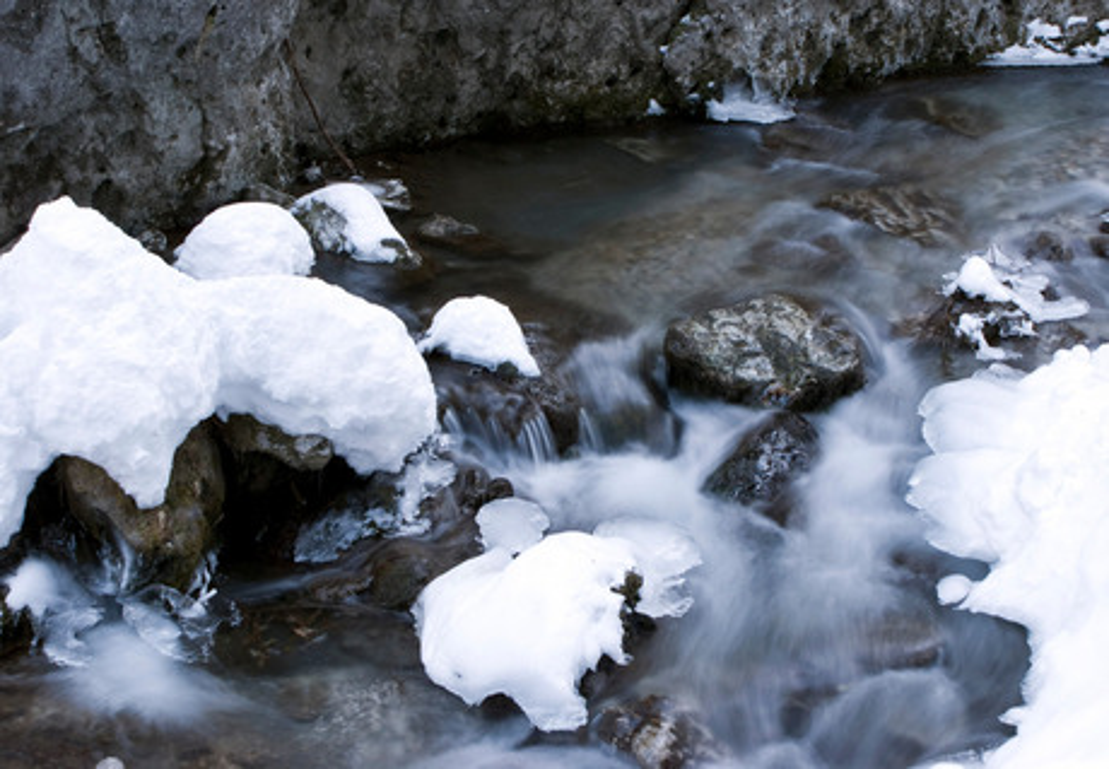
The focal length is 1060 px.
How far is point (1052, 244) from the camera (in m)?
7.945
